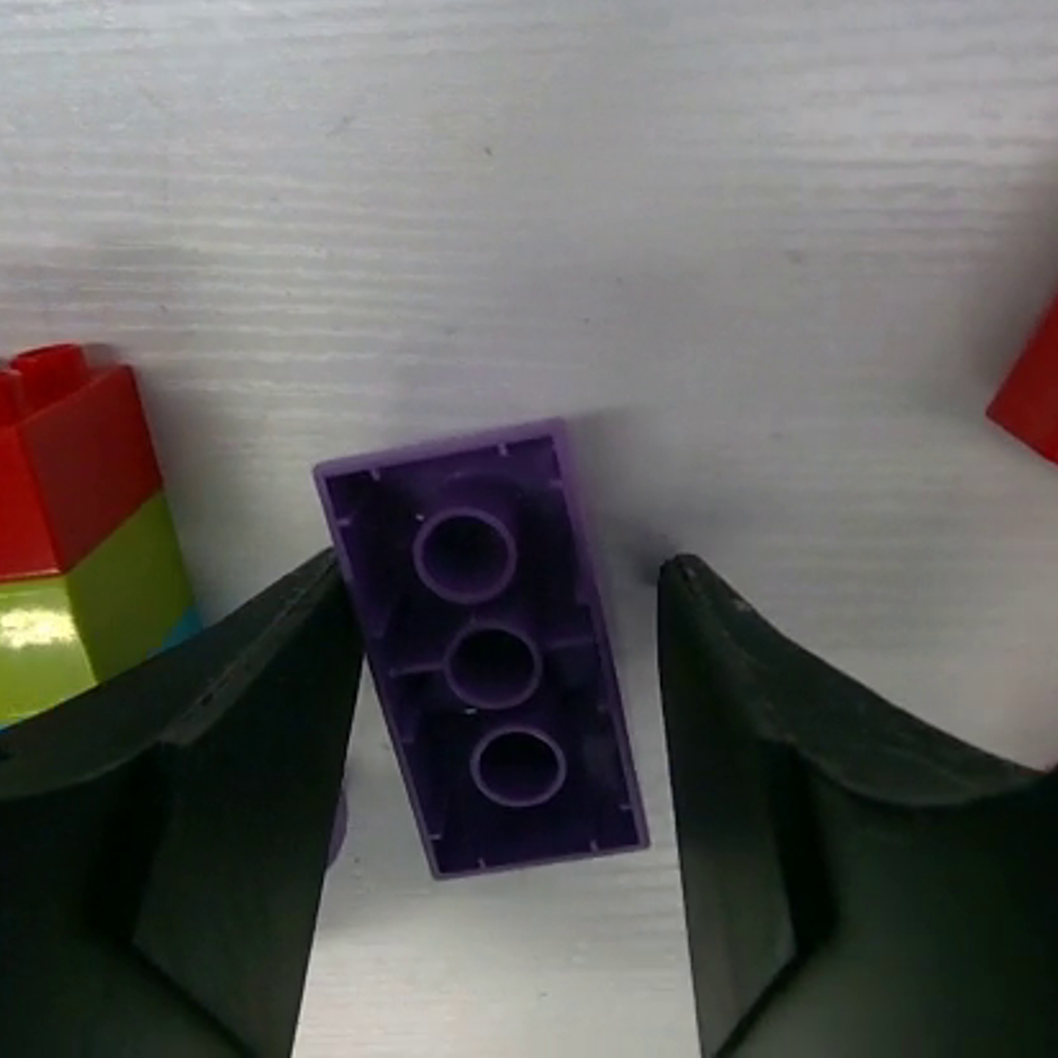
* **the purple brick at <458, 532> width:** 1.2 inches.
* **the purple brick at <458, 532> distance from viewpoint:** 5.1 inches.
